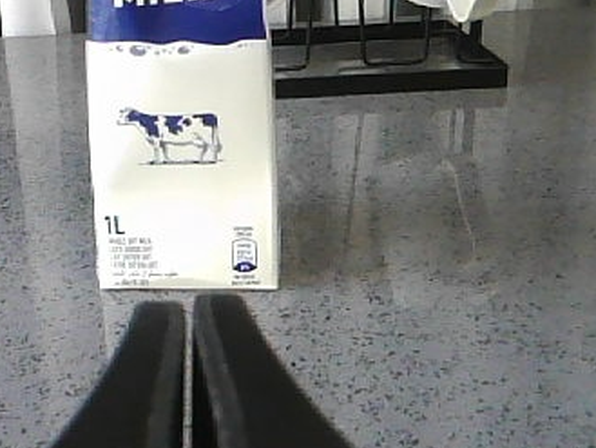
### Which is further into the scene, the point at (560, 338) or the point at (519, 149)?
the point at (519, 149)

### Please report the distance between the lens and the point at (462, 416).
30.3 cm

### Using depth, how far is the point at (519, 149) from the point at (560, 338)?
17.7 cm

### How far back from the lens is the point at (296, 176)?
46.8 cm

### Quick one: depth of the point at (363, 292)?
36.8 cm

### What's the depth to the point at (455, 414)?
30.3 cm

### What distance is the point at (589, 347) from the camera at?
33.6 cm

